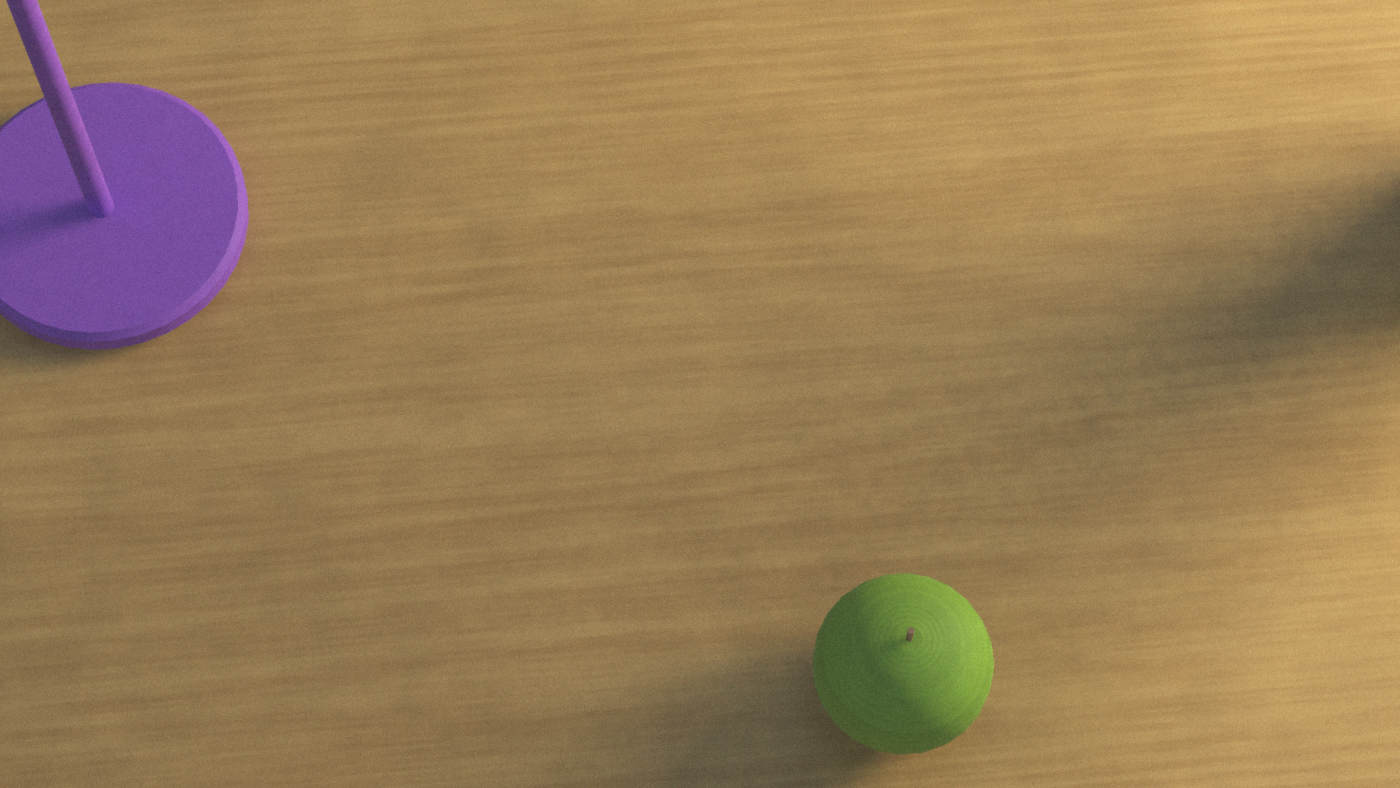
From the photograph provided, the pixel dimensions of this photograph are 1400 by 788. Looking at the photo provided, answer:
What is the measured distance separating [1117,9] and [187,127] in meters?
0.40

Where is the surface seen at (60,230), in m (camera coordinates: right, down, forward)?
(-0.264, -0.067, 1.285)

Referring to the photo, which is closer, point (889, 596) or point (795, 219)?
point (889, 596)

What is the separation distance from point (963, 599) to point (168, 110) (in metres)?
0.40

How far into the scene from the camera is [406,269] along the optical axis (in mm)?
1296

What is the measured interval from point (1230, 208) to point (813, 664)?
27.9cm

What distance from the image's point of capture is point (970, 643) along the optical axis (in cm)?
117.8

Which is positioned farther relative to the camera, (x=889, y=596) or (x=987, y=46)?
(x=987, y=46)

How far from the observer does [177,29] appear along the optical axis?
1.34 meters

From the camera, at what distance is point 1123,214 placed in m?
1.31

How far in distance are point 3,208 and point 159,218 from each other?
0.213 feet

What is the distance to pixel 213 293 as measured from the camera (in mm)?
1284

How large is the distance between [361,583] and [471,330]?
0.12 meters

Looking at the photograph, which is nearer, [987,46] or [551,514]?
[551,514]

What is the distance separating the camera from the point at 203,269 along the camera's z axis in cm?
127.9

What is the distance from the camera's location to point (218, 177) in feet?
4.25

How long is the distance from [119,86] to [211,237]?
0.08 metres

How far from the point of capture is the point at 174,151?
4.263 feet

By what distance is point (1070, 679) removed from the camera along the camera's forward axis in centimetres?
123.3

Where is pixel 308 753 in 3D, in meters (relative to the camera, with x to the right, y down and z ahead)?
(-0.153, 0.140, 1.217)

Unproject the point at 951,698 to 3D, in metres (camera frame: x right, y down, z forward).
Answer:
(0.095, 0.115, 1.172)
